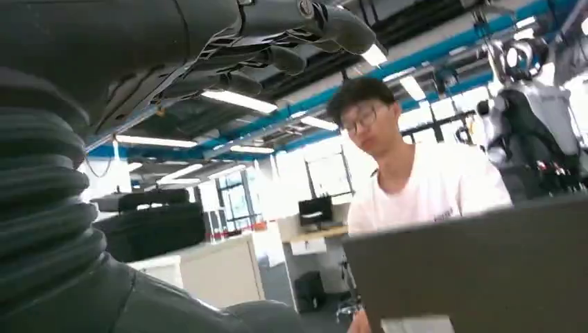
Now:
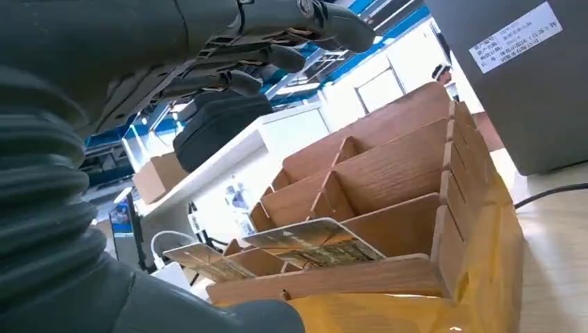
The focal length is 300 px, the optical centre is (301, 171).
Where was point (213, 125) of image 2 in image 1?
[128, 231]
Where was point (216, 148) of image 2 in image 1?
[125, 254]
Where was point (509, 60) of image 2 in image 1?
out of view
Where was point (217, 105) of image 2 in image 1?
[141, 208]
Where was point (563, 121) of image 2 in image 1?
out of view
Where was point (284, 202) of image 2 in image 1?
out of view
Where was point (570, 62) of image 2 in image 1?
out of view
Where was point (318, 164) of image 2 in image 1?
out of view
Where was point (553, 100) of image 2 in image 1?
out of view
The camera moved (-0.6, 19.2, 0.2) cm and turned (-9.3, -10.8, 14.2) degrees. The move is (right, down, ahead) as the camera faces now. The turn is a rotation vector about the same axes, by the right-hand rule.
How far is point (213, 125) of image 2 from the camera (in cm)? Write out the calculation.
In image 1: (128, 231)
Lens distortion: small
Corrected for the turn = (128, 231) rotated by (9.3, 10.8, -14.2) degrees = (211, 209)
Disparity in y = 209 - 125 = 84 px
Pixels from centre = 209 - 171 = 38 px
Depth = (focal length * move down - pixels from centre * move ahead) / disparity = (300 * 19.2 - 38 * 0.2) / 84 = (5760 - 7.6) / 84 = 5752.4 / 84 = 68.5 cm
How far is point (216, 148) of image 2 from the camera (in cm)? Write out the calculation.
In image 1: (125, 254)
Lens distortion: small
Corrected for the turn = (125, 254) rotated by (9.3, 10.8, -14.2) degrees = (215, 229)
Disparity in y = 229 - 148 = 81 px
Pixels from centre = 229 - 171 = 58 px
Depth = (focal length * move down - pixels from centre * move ahead) / disparity = (300 * 19.2 - 58 * 0.2) / 81 = (5760 - 11.6) / 81 = 5748.4 / 81 = 71.0 cm
